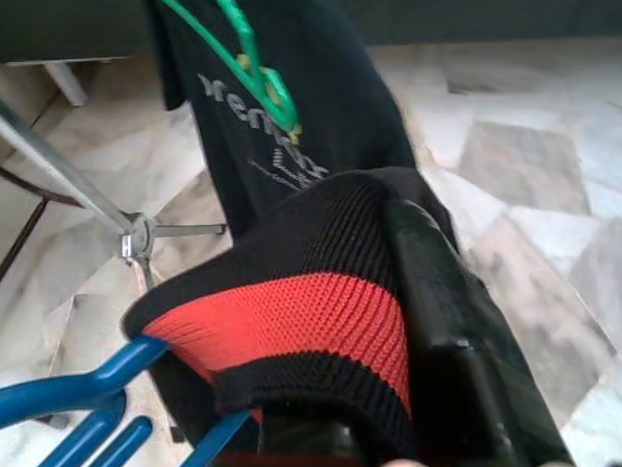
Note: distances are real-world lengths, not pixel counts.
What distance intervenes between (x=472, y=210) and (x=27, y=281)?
3.667 ft

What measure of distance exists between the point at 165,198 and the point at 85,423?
112.6cm

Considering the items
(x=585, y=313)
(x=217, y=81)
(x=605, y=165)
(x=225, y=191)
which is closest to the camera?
(x=217, y=81)

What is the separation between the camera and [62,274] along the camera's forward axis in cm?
107.9

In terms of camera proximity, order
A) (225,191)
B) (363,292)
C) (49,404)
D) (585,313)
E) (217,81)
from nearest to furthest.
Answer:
(363,292), (49,404), (217,81), (225,191), (585,313)

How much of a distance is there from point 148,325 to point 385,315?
6.1 centimetres

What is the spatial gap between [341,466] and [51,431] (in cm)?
101.1

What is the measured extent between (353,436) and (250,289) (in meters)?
0.03

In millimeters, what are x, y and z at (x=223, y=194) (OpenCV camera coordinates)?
(-128, -56, 627)

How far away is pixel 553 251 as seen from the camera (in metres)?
0.96

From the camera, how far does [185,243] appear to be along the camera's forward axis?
1090mm

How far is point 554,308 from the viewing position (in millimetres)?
887

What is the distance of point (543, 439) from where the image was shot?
0.255ft

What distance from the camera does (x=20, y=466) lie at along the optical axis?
818 mm

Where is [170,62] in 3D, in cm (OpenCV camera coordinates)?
(-16.9, -20.6, 51.7)

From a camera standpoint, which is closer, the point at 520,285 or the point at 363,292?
the point at 363,292

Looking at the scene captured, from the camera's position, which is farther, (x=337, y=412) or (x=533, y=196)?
(x=533, y=196)

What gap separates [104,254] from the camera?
3.608ft

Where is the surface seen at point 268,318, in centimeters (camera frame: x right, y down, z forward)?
(-0.7, 1.3, 6.7)

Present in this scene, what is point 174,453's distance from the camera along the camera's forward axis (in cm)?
80.8

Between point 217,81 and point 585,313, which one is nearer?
point 217,81

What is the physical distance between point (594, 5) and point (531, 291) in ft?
2.07

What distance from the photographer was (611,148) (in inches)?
43.49
